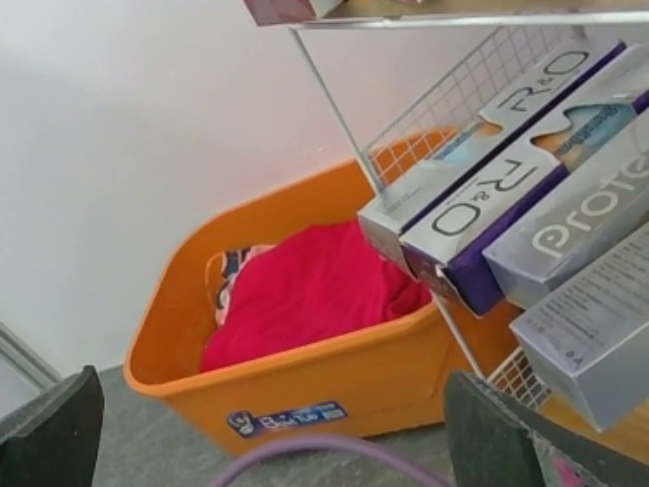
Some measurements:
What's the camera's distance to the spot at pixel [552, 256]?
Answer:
311 millimetres
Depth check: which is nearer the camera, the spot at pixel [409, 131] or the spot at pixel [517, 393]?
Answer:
the spot at pixel [517, 393]
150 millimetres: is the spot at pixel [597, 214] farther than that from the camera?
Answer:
yes
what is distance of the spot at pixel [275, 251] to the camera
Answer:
778 millimetres
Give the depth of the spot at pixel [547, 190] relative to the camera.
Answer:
355 millimetres
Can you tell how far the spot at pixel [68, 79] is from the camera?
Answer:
738 millimetres
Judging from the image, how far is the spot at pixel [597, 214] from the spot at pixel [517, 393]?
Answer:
291 millimetres
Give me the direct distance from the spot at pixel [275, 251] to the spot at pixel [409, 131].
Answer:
198 millimetres
